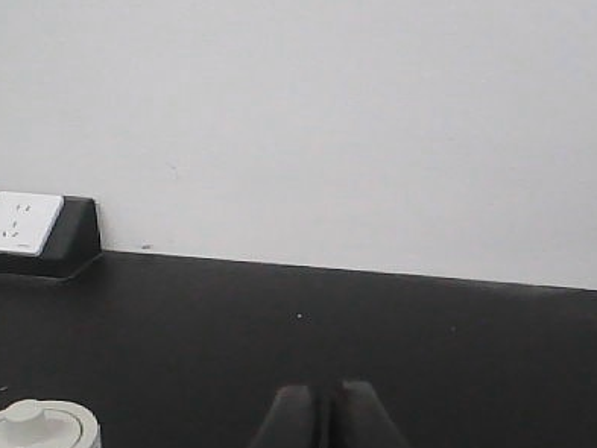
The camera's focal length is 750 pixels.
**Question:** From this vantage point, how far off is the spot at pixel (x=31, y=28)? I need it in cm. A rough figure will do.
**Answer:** 86

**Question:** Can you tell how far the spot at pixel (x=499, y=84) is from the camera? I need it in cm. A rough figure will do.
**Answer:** 77

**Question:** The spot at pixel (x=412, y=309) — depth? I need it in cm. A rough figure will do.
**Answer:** 78

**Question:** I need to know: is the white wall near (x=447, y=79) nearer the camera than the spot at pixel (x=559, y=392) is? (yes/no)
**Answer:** No

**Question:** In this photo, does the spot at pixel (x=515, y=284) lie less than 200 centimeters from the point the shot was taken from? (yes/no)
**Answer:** Yes

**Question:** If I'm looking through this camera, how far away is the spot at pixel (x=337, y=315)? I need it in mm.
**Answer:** 768

